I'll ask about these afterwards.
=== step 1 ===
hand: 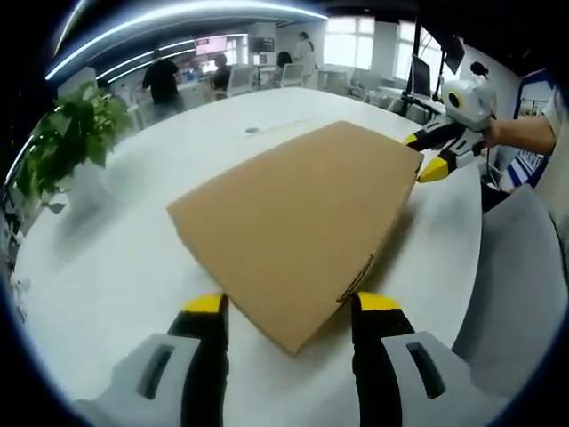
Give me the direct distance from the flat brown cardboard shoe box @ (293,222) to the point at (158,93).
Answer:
2.819 m
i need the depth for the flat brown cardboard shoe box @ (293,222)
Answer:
0.123 m
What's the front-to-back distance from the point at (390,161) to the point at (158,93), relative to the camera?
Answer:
1.458 m
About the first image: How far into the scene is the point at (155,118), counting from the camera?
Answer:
1.915 m
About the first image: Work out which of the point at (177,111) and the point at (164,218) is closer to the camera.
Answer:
The point at (164,218)
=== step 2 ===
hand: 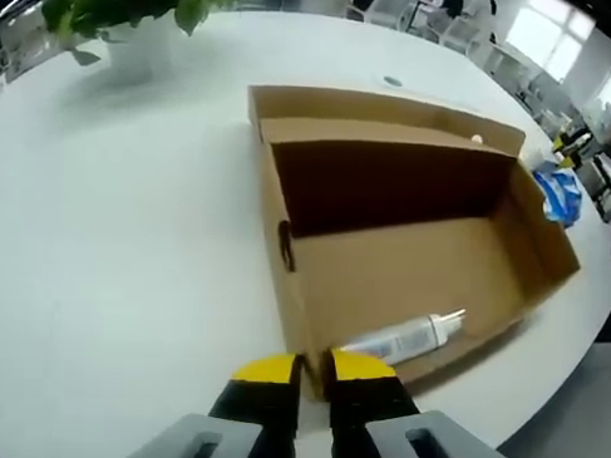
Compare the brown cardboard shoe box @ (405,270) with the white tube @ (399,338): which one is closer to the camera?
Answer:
The white tube
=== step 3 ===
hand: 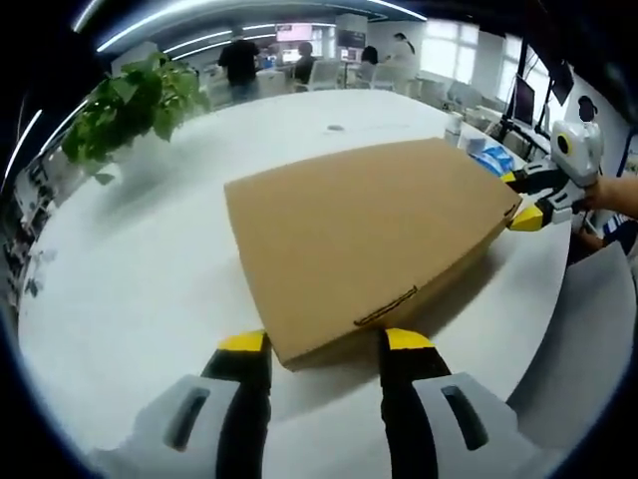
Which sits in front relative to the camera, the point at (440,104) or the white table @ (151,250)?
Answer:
The white table @ (151,250)
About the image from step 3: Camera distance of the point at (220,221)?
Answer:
0.267 m
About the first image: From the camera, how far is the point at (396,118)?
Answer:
0.659 m
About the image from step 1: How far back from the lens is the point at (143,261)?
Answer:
0.196 m
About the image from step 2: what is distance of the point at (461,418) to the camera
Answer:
0.159 m
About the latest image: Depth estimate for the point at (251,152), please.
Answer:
0.405 m
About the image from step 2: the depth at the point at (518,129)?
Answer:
0.231 m
